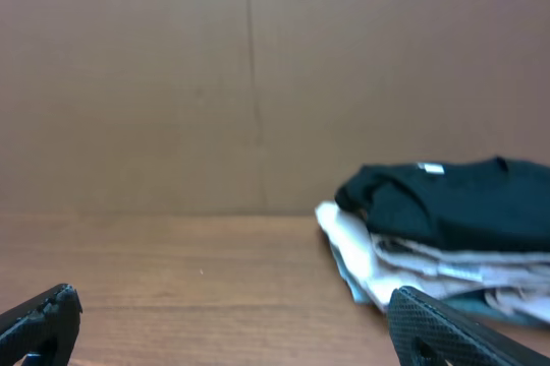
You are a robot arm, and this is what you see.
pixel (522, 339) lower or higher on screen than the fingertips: lower
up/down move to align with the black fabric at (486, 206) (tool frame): 3.5 inches down
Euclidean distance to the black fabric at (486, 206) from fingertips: 13.5 inches
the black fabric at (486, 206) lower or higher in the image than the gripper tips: higher
